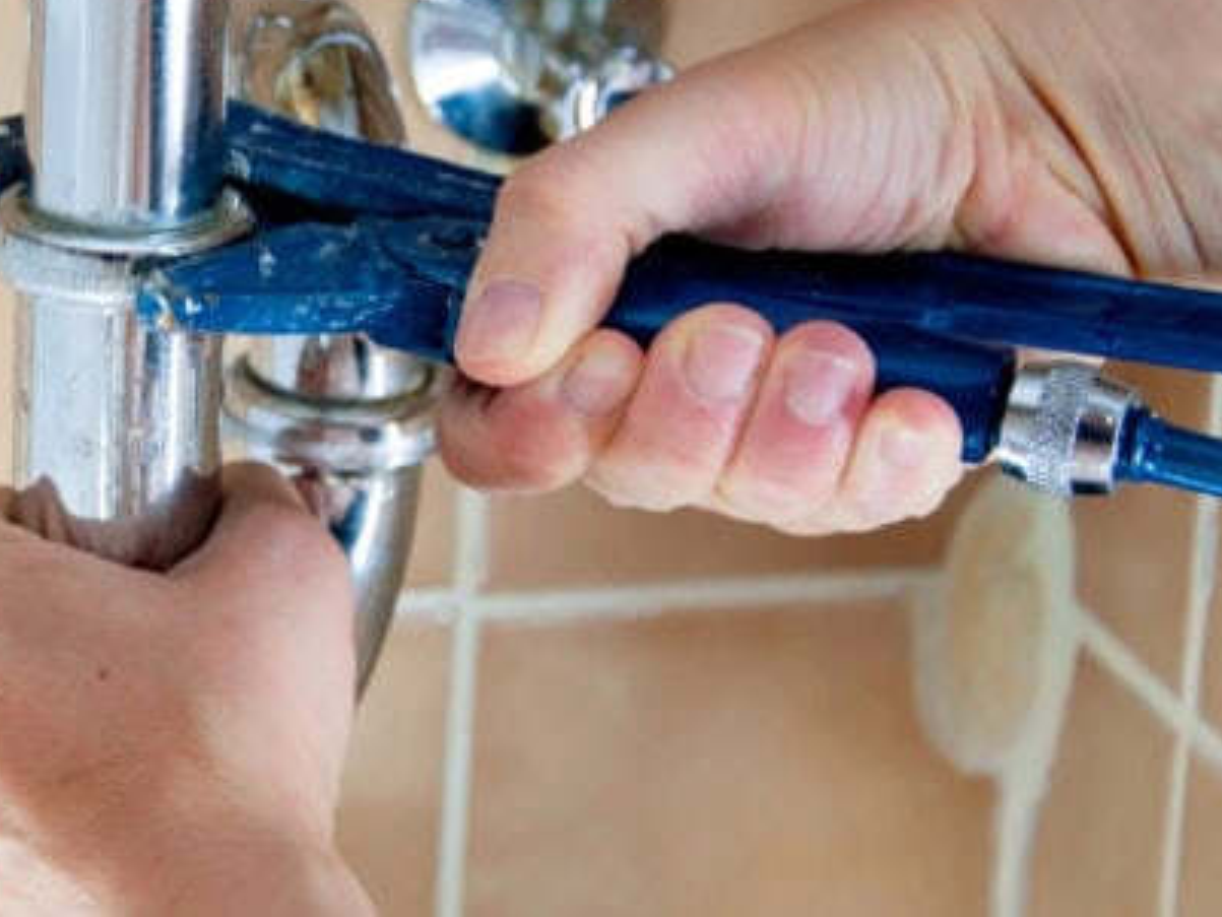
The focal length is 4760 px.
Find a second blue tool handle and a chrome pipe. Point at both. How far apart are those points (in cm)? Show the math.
Second blue tool handle: at (888, 342), depth ≈ 77.5 cm
Chrome pipe: at (327, 376), depth ≈ 88.4 cm
Gap in the image plane ≈ 8.9 cm
Depth gap = 88.4 - 77.5 = 10.9 cm
Total distance = sqrt(gap in the image plane^2 + depth gap^2) = sqrt(8.9^2 + 10.9^2) = 14.1 cm
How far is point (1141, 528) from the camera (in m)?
1.026
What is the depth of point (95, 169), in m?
0.788
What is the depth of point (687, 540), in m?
1.047
